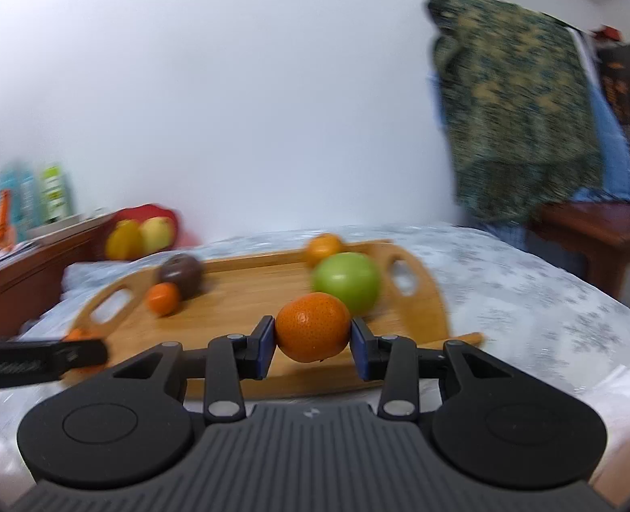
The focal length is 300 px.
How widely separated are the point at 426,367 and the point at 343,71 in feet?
2.46

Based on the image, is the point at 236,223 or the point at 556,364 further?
the point at 236,223

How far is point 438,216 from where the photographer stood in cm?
76.5

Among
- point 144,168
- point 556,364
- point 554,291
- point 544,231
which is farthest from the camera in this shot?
point 144,168

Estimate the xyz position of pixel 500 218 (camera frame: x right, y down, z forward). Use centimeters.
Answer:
(43.3, -8.6, 59.9)

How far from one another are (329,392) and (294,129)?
64.8cm

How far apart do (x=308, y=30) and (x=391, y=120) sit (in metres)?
0.33

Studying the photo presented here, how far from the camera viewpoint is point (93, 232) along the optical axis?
56.8cm

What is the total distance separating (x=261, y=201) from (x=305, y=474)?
733 millimetres

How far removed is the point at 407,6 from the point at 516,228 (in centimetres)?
66.5

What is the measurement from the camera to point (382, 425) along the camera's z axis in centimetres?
5.2

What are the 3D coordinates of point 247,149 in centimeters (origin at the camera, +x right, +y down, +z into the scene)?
(-16.8, -26.5, 69.9)

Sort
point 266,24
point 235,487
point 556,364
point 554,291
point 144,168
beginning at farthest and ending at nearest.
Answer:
point 144,168 > point 266,24 > point 554,291 > point 556,364 > point 235,487

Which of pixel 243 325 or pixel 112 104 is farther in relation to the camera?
pixel 112 104

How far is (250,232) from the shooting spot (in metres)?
0.76

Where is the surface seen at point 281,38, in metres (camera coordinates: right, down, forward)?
(-0.085, -0.553, 0.614)

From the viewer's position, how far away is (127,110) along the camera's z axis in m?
0.64

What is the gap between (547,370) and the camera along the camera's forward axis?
165 mm

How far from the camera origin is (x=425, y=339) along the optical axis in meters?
0.21

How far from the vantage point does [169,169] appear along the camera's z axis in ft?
2.30

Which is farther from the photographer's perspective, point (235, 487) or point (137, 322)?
point (137, 322)

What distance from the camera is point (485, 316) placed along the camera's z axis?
242 mm

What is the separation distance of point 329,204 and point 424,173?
0.27m
